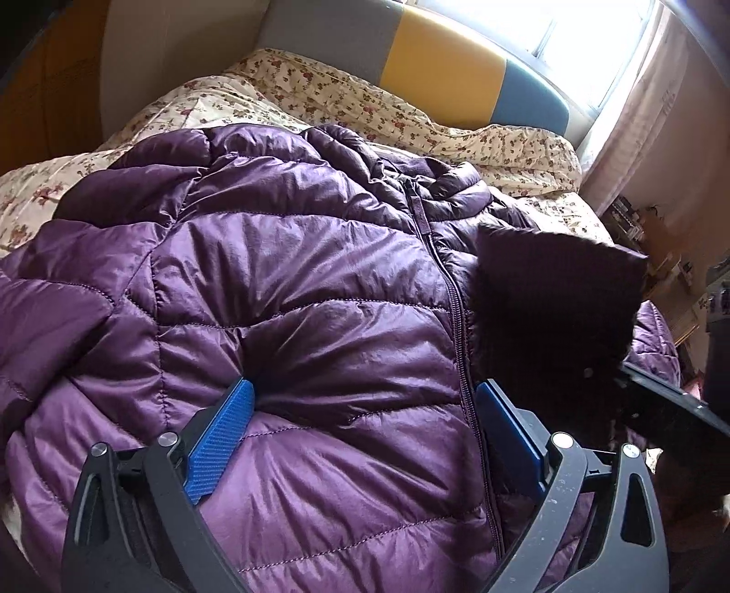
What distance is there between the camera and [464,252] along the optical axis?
0.625ft

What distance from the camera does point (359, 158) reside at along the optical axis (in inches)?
7.70

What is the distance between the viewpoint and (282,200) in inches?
5.66

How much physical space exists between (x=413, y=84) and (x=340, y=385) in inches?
32.86

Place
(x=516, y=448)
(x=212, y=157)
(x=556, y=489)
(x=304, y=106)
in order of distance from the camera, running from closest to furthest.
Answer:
(x=556, y=489)
(x=516, y=448)
(x=212, y=157)
(x=304, y=106)

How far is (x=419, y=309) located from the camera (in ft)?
0.47

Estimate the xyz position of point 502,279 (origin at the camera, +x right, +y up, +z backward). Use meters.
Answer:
(0.084, 0.015, -0.158)

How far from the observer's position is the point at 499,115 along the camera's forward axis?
0.69 m

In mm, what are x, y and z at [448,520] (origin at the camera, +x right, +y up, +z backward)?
(32, -82, -80)

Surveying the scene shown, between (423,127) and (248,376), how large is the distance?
0.76m

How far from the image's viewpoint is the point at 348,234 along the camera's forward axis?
5.95 inches

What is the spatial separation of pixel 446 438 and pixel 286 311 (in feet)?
0.29

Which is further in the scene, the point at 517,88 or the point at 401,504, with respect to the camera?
the point at 517,88

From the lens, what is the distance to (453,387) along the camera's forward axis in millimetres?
123

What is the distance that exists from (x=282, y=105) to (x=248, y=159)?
2.115 feet

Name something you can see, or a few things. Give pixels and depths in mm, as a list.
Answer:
- floral quilt [319, 95]: 591 mm

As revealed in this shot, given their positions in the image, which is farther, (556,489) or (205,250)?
(205,250)

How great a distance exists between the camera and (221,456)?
0.246 feet
